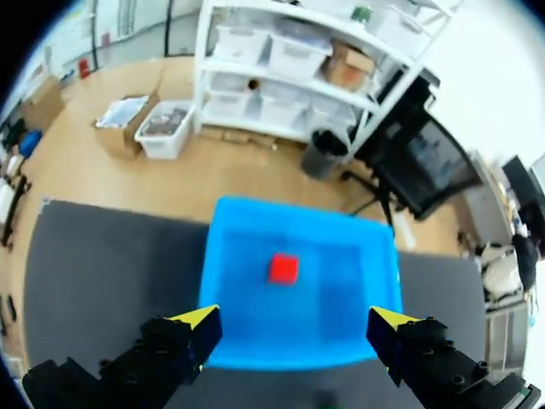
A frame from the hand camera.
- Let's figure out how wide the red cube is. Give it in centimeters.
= 3.2
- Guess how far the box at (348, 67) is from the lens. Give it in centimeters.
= 75.6
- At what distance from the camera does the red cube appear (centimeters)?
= 23.3
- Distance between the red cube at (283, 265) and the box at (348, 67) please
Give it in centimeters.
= 108.4
